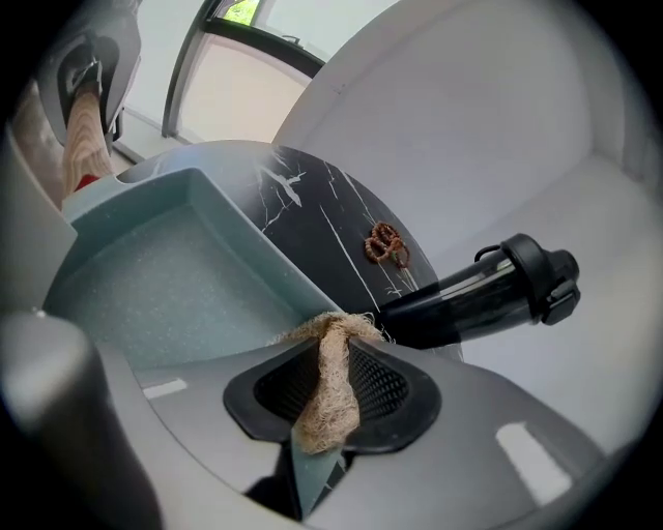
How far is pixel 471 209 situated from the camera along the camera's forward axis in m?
0.62

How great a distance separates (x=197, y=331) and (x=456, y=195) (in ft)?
3.02

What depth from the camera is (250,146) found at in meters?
0.19

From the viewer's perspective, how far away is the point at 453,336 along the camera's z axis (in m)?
0.13

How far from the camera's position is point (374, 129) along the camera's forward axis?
0.47m

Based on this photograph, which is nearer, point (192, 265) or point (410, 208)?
point (192, 265)

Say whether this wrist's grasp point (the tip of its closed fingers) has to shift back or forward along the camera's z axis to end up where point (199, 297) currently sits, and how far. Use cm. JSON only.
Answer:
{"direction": "back", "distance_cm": 2.3}

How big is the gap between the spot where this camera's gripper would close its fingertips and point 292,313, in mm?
32

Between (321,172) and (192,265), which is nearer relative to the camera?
(192,265)

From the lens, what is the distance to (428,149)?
18.88 inches

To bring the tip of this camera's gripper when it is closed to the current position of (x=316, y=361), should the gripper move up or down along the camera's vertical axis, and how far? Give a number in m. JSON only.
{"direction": "down", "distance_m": 0.019}

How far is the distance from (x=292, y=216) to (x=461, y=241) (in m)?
1.02

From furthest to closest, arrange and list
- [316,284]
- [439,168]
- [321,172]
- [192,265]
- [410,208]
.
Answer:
[410,208] > [439,168] > [321,172] > [316,284] > [192,265]

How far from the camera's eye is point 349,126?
1.532 ft

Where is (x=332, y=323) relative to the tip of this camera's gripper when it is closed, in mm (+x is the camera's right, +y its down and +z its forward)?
(7, -5, 11)

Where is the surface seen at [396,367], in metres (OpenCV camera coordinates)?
(0.029, 0.049, 0.061)

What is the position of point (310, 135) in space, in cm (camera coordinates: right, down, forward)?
(-8.4, -48.2, 49.8)

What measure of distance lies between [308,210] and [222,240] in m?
0.12

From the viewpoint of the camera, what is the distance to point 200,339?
7.3cm

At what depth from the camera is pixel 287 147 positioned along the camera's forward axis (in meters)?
0.26

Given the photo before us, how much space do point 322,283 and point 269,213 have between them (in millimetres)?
96

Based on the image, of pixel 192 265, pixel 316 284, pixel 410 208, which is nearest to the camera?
pixel 192 265

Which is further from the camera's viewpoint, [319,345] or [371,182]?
[371,182]

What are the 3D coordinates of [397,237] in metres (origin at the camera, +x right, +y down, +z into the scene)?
(0.138, -0.051, 0.316)

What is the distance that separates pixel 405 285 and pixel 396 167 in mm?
526

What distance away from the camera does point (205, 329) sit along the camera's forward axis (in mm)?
78

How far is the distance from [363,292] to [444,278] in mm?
102
